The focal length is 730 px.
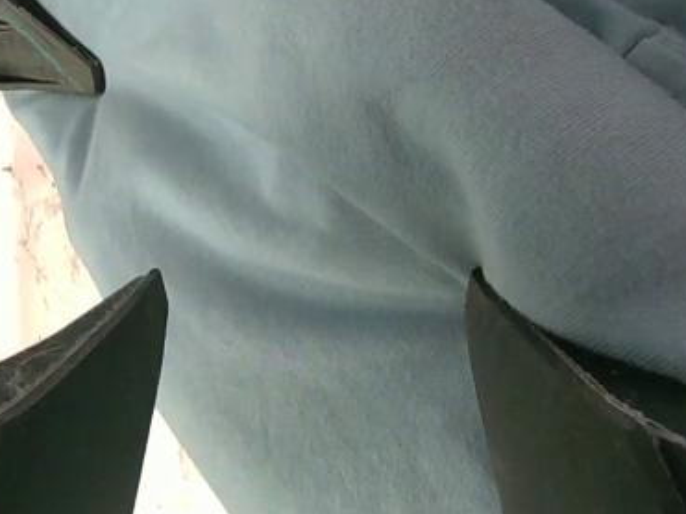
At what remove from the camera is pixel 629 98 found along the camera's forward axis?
0.334ft

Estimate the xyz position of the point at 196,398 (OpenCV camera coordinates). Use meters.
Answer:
(-0.043, 0.042, 0.218)

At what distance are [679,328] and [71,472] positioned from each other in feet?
0.267

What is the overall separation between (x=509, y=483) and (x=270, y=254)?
83mm

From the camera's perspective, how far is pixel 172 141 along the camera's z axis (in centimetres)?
21.1

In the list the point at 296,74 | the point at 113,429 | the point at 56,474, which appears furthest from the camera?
the point at 296,74

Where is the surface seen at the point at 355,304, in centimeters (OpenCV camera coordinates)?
(0.3, 1.1, 17.1)

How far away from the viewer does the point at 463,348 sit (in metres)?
0.154

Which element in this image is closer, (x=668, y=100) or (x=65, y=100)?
(x=668, y=100)

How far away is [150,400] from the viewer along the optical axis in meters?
0.138

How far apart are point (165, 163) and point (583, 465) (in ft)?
0.515

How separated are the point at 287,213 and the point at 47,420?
9.6 centimetres

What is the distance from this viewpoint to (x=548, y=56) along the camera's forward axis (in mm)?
107

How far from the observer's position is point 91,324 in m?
0.115

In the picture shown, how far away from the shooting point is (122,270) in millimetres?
236

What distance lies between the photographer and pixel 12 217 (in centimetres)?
47.2

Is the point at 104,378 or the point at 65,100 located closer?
the point at 104,378

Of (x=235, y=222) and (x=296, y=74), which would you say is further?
(x=235, y=222)

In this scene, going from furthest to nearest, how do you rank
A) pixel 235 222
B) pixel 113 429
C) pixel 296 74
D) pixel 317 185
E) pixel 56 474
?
pixel 235 222, pixel 317 185, pixel 296 74, pixel 113 429, pixel 56 474

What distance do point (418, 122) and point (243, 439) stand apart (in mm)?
122

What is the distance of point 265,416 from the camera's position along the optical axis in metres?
0.198

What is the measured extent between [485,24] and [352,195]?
44 millimetres

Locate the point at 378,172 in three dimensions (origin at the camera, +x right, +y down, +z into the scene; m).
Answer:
(0.006, -0.016, 0.134)
